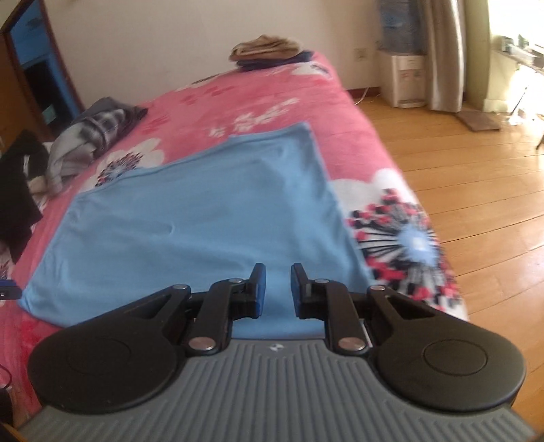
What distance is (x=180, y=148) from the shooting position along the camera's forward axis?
1.391 feet

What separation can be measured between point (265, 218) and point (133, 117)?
0.63 metres

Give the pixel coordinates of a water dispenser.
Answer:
[405,78]

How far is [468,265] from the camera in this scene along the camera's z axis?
608mm

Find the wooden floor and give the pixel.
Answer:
[476,170]

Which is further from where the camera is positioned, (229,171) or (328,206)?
(229,171)

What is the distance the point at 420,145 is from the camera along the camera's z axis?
3.520 feet

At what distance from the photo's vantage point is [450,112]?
1244 millimetres

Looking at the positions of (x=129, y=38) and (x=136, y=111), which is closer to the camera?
(x=136, y=111)

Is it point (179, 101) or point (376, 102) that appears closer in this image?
point (179, 101)

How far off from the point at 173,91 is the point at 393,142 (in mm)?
1032

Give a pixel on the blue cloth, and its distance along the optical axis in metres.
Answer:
(204, 221), 0.256 metres

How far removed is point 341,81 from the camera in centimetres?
153.8

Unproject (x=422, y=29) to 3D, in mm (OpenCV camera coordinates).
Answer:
(850, -1056, 997)

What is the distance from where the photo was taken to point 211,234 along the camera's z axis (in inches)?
9.44

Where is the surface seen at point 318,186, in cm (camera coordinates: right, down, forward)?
(4.2, -2.5, 25.1)

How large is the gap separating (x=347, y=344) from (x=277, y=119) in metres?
0.39

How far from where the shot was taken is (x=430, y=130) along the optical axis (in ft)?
3.76

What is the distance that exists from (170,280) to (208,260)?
0.04 meters

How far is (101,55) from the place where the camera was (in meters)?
1.32
